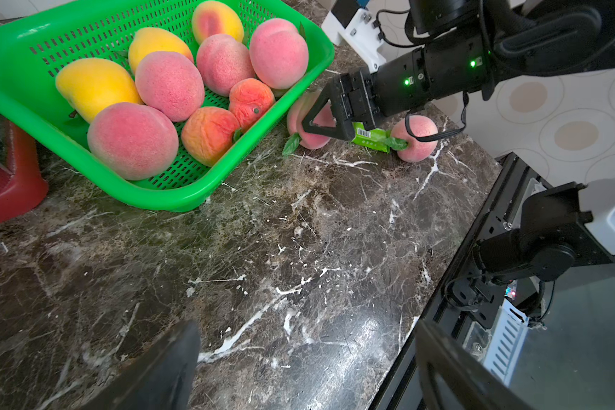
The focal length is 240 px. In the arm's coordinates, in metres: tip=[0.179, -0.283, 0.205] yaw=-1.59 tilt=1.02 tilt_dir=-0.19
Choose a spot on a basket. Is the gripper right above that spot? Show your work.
Basket: pixel (173, 204)
Where the gripper would land: (258, 338)
Offset right in the image ≈ -0.092 m
Offset up in the image ≈ 0.094 m
Image right, in the arm's axes = (cos(yaw), sin(yaw)) = (cos(-1.59), sin(-1.59)) = (-0.019, -1.000)
Image up, in the arm's axes = (-sin(yaw), cos(yaw)) = (1.000, -0.019)
Move = offset right * image right + offset up * image up = -0.092 * (-0.019, -1.000) + 0.094 * (1.000, -0.019) = (0.096, 0.090) m
Goal = tip + move = (0.179, -0.283) + (0.096, 0.090) = (0.275, -0.193) m
Distance to move = sqrt(0.096^2 + 0.090^2) = 0.132 m
Lined up (within 0.02 m)? 0.132 >= 0.02, so no
